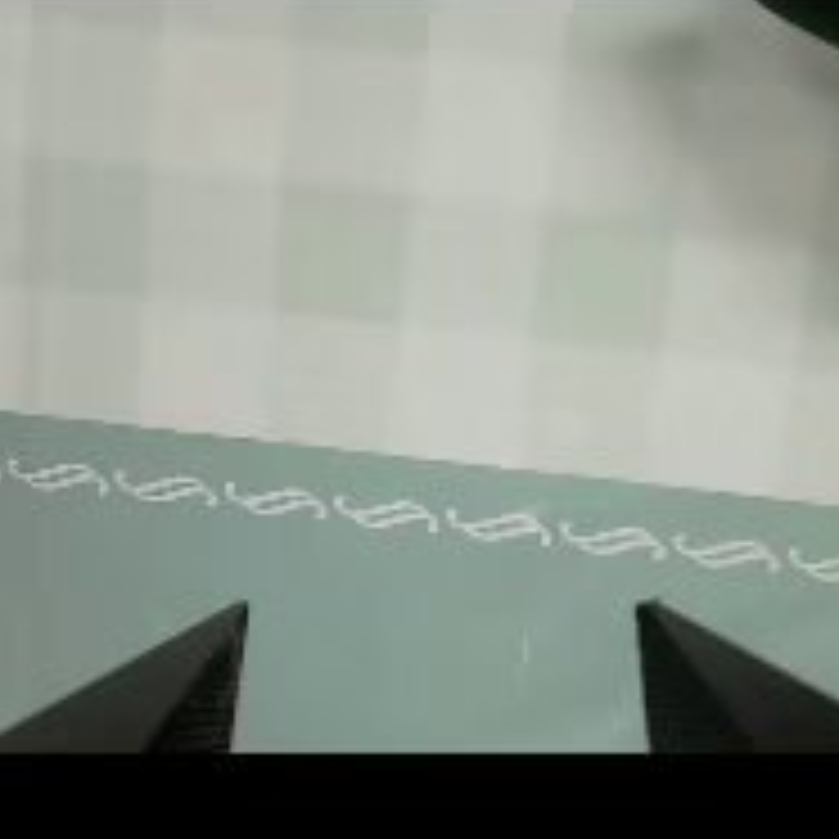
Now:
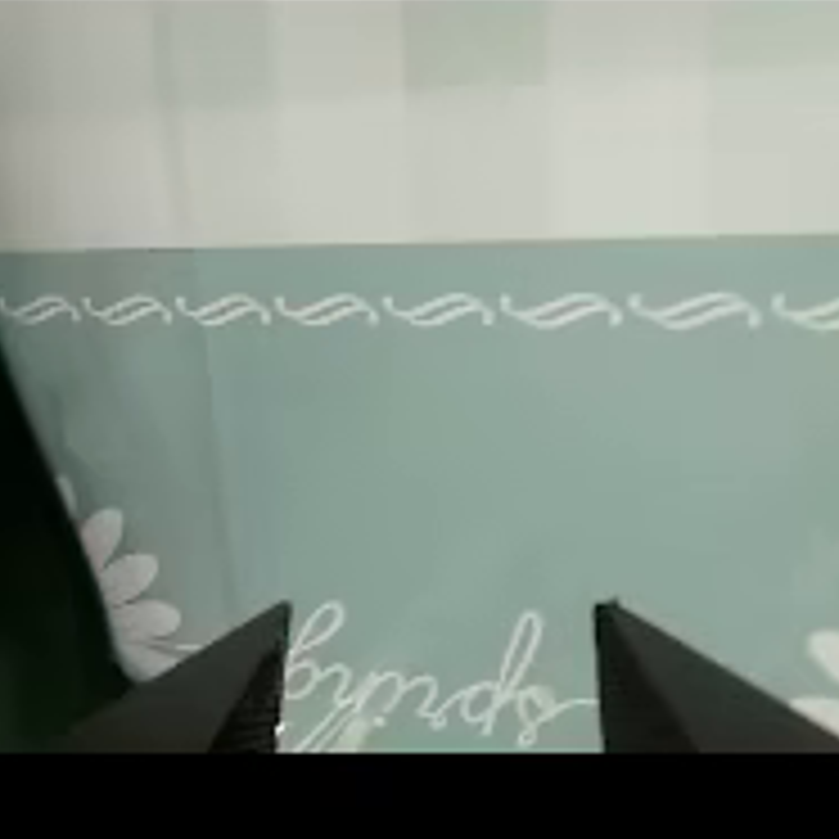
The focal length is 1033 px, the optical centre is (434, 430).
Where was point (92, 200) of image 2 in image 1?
out of view
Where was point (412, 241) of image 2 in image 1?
[262, 428]
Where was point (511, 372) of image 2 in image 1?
[339, 550]
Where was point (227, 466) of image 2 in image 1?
[38, 616]
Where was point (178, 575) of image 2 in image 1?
out of view
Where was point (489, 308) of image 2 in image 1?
[325, 494]
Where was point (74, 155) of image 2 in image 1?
out of view
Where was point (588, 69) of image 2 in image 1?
[434, 313]
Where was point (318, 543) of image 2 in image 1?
hidden
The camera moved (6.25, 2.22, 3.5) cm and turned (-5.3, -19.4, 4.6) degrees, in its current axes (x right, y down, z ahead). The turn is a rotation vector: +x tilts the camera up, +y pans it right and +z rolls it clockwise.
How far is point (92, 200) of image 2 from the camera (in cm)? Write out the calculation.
Match in image 1: out of view, so can't triangulate
Depth ≈ 32.5 cm
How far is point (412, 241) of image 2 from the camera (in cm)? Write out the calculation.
Match in image 1: (262, 428)
Lens distortion: small
Without the rotation = (262, 428) rotated by (5.3, 19.4, -4.6) degrees = (612, 331)
Parallax in x = 612 - 412 = 200 px
Pixels from centre = 612 - 434 = 178 px
Depth = (focal length * move right - pixels from centre * move ahead) / parallax = (1033 * 6.25 - 178 * 3.5) / 200 = (6456.25 - 623) / 200 = 5833.25 / 200 = 29.2 cm
